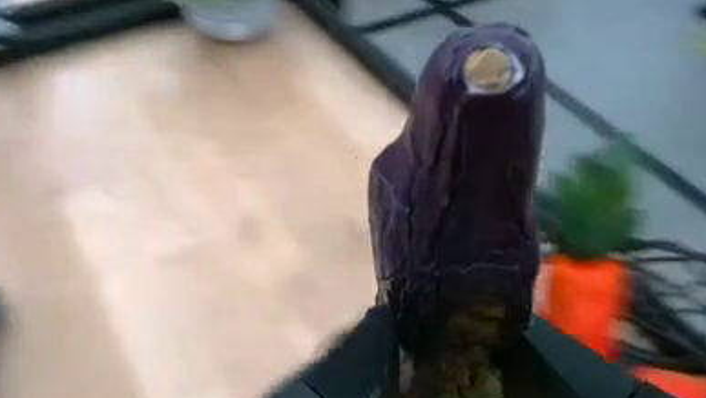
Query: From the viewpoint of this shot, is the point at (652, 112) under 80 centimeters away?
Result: No
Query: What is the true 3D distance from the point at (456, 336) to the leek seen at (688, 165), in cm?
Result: No leek in this image
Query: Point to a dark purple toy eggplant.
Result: (458, 196)
